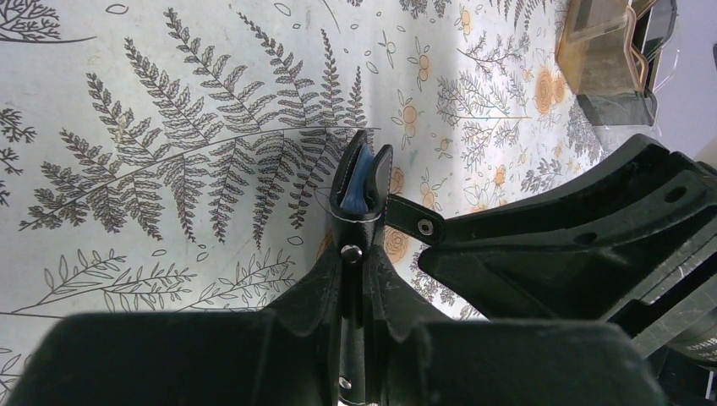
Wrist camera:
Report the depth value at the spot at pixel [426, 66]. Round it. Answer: approx. 24 centimetres
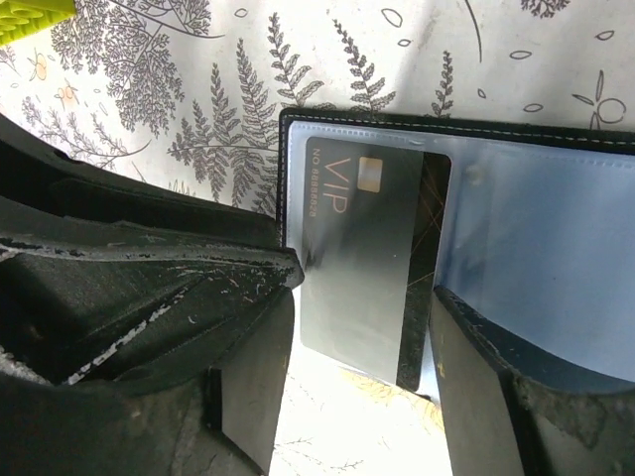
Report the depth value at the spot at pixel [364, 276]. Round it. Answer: approx. 16 centimetres
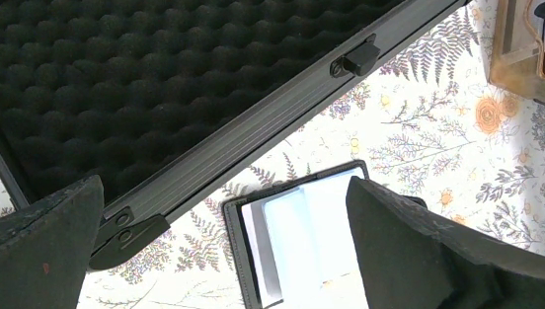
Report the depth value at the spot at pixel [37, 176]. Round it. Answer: approx. 19 centimetres
